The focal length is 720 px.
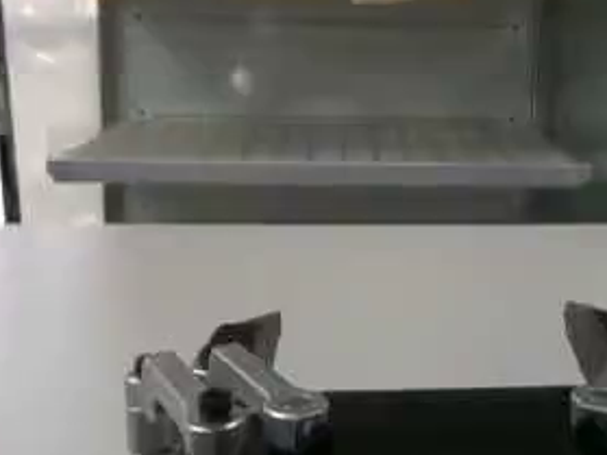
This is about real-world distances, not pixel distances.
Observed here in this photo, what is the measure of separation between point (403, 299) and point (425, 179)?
701mm

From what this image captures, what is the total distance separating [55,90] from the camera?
1676mm

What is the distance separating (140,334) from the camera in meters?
0.473

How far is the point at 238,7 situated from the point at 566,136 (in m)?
0.724

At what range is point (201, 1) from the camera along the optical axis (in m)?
1.506

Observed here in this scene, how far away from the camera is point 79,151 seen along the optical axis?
129.4cm

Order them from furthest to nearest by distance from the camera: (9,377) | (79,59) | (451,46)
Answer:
(79,59), (451,46), (9,377)

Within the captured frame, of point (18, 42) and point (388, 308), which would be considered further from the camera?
point (18, 42)

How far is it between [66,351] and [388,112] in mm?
1189

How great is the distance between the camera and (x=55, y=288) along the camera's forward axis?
54.5 centimetres

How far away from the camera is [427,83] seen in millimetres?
1518

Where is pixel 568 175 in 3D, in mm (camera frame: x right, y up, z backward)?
(456, 89, -1184)

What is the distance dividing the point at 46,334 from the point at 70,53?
129.5cm

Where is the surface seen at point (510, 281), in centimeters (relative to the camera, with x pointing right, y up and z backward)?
(15.8, -4.1, -53.6)

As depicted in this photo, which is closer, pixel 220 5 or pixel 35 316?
pixel 35 316

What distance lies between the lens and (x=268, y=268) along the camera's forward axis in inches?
22.58

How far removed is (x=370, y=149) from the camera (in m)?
1.286

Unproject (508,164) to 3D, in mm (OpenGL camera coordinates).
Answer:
(352, 108, -1200)

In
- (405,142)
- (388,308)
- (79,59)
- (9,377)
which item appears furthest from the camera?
(79,59)

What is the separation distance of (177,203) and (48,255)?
3.304 ft

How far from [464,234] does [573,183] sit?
2.075 ft

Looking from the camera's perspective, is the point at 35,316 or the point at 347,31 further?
the point at 347,31

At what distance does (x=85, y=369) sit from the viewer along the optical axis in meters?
0.432
